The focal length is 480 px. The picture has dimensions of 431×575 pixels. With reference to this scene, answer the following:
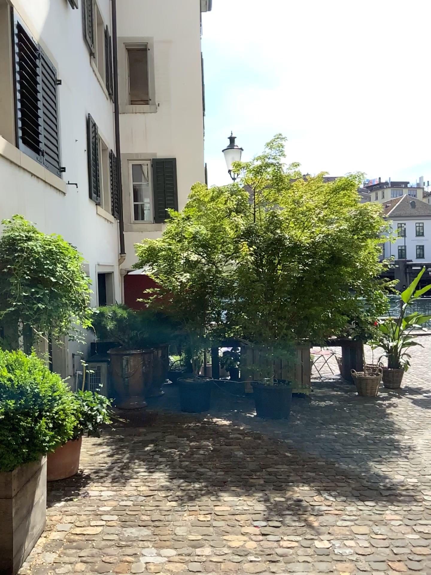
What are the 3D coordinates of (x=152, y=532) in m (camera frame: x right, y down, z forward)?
(-0.39, 1.50, 2.92)

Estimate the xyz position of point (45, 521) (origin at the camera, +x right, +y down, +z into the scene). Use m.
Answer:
(-1.07, 1.47, 2.99)

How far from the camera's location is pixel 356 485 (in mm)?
3658

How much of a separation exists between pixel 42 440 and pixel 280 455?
8.01ft

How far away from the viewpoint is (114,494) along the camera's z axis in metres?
3.47

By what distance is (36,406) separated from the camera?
2.55 metres

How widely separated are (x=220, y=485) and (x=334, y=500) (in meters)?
0.85

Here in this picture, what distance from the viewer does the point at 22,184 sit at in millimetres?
4730

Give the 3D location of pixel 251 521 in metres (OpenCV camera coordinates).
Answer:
(0.22, 1.51, 3.07)

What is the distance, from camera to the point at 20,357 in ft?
8.85

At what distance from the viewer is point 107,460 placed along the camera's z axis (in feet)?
13.8

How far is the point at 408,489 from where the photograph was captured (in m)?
3.62

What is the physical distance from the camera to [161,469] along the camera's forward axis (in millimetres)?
3984

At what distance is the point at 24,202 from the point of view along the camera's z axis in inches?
187
